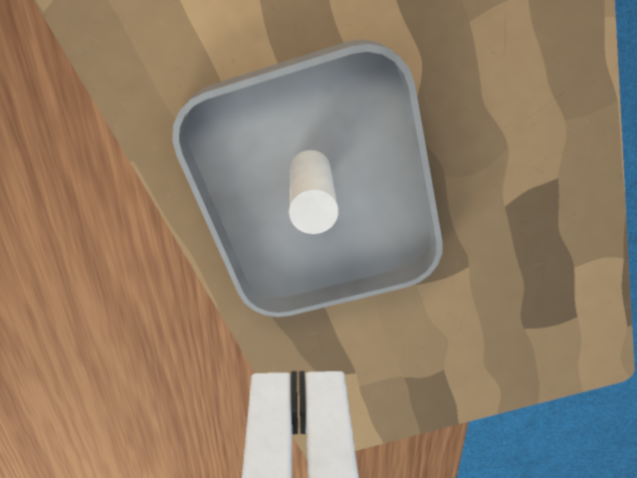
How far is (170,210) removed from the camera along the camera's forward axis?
0.370 m

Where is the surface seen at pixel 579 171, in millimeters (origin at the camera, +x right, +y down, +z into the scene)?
(199, -51, 369)

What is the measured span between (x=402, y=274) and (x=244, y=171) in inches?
6.03

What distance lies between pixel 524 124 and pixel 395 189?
102mm

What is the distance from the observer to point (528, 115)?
13.61 inches

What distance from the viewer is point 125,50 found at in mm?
312

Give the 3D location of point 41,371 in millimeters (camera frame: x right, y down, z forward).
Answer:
(-267, 128, 449)

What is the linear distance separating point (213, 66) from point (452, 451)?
0.464m

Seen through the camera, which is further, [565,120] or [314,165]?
[565,120]

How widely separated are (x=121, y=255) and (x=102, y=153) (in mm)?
88

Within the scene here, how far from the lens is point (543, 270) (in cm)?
41.3

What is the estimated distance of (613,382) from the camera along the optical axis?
0.483m

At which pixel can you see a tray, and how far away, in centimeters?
(361, 154), 35.2 centimeters

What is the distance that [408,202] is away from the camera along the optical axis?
1.222 ft

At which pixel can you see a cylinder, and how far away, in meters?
(312, 193), 0.286 meters

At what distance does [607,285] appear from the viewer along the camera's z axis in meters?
0.423

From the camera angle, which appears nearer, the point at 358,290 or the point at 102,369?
the point at 358,290

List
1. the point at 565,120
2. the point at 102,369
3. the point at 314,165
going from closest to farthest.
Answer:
the point at 314,165 → the point at 565,120 → the point at 102,369

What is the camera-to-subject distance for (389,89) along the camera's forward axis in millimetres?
329
